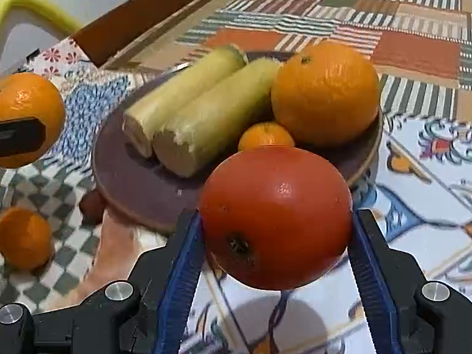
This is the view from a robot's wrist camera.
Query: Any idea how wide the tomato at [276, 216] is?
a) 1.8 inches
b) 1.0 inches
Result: a) 1.8 inches
